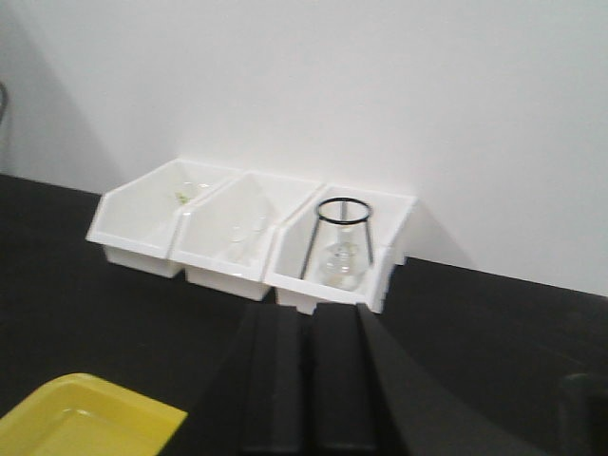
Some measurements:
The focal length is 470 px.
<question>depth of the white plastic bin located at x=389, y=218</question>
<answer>roughly 74.5 centimetres</answer>
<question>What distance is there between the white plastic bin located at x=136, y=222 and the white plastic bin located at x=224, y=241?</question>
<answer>roughly 16.2 centimetres</answer>
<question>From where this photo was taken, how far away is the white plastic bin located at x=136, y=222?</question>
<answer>roughly 82.3 centimetres</answer>
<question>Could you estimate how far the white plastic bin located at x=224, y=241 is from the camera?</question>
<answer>roughly 80.1 centimetres</answer>
